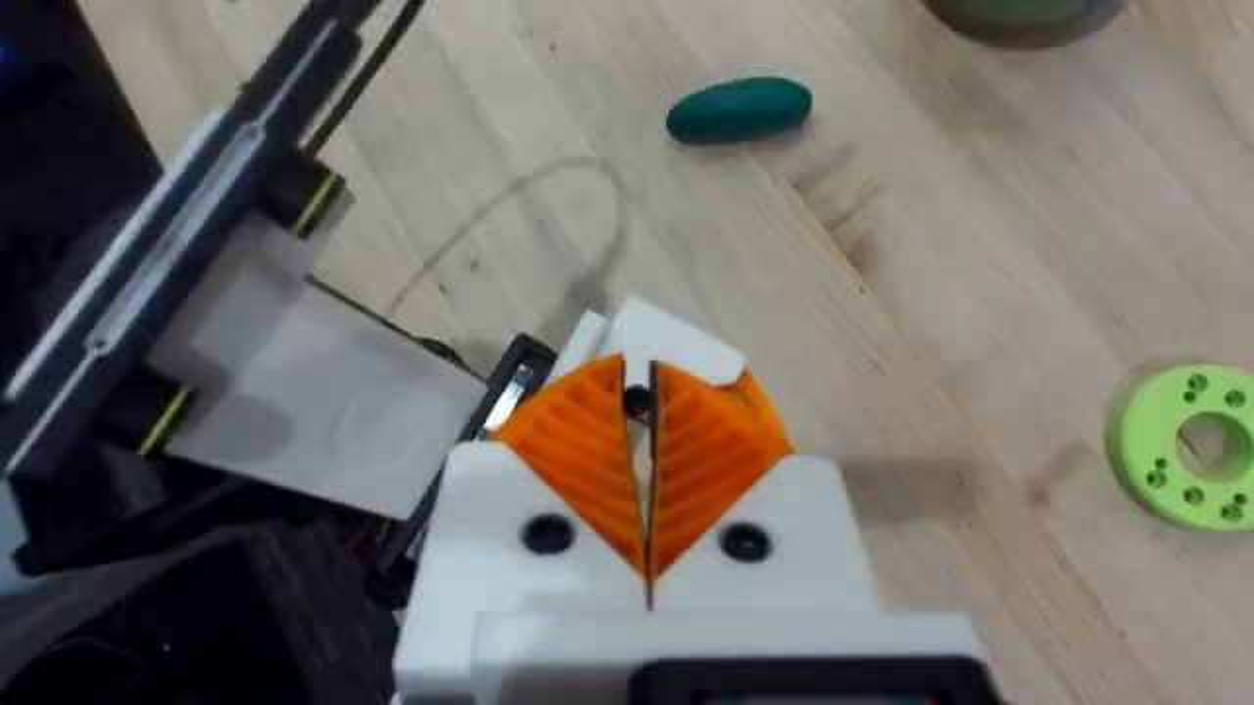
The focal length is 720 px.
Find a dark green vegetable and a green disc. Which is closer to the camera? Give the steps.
Dark green vegetable: pixel (751, 108), depth ≈ 44.2 cm
Green disc: pixel (1200, 390), depth ≈ 39.2 cm
Comparison: 39.2 < 44.2
Answer: green disc
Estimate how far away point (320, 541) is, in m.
1.417
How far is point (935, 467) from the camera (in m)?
0.420
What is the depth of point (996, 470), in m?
0.415
